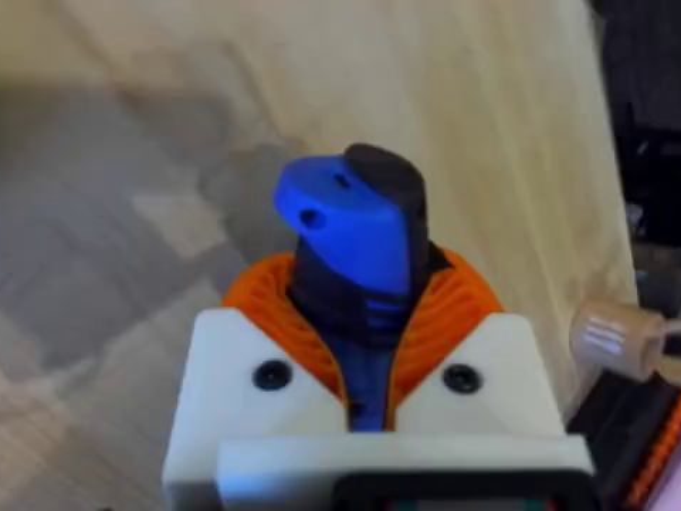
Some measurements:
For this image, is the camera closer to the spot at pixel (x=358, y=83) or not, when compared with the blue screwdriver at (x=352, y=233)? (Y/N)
N

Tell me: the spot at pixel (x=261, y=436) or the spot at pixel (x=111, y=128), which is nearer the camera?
The spot at pixel (x=261, y=436)

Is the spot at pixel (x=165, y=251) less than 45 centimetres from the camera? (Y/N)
Y

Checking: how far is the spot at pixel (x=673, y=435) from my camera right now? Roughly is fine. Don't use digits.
Forty-five centimetres

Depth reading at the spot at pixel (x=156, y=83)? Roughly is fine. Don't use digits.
Nineteen centimetres

